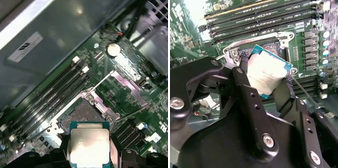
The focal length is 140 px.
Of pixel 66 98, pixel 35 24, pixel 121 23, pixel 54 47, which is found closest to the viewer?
pixel 35 24

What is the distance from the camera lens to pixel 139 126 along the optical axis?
7.82 inches

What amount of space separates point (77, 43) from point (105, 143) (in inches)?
5.60

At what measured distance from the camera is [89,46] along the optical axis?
0.22 m

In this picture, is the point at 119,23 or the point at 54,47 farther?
the point at 119,23

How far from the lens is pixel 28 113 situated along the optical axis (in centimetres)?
21.5

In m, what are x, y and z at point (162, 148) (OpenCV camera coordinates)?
(0.123, 0.102, 0.216)

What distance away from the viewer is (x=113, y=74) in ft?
0.72

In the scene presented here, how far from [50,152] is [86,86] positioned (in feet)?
0.41

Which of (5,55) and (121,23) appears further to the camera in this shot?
(121,23)

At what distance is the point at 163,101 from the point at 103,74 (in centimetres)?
10.4

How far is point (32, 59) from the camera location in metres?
0.13

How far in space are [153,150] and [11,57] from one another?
0.767 ft

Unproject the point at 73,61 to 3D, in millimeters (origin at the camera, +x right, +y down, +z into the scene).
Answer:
(-15, -33, 203)

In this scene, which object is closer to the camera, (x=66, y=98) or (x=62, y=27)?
(x=62, y=27)

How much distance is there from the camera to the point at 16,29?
7.0 cm

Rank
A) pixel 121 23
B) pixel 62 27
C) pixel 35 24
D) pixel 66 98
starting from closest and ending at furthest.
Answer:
pixel 35 24 → pixel 62 27 → pixel 66 98 → pixel 121 23

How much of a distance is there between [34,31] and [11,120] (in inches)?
6.65

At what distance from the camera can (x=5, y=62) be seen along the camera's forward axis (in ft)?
0.34

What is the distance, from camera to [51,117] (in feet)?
0.71

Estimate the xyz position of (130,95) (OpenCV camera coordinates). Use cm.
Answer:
(7.3, 1.7, 21.8)

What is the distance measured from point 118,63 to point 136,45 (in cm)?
5.0

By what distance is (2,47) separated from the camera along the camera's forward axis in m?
0.07
